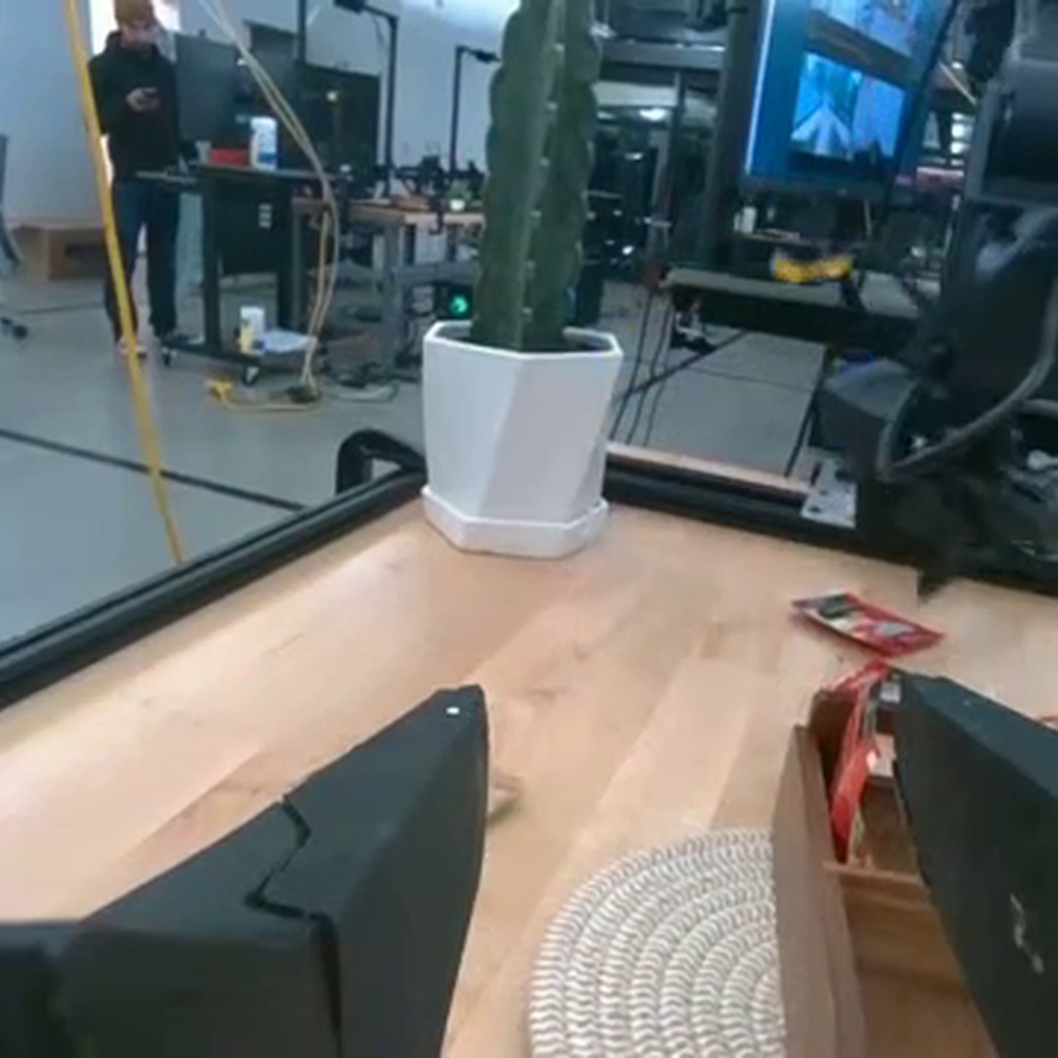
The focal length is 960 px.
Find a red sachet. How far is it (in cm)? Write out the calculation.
Location: (839, 612)
Edges: (811, 597), (922, 649)
Apparent span = sqrt((922 - 811)^2 + (649 - 597)^2) = 123 px
Real span ≈ 7.9 cm
Distance = focal length * real span / apparent span = 960 * 7.9 / 123 = 61.7 cm
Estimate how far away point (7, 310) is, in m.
4.898
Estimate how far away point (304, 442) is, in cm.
361.4
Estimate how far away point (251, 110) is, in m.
3.994
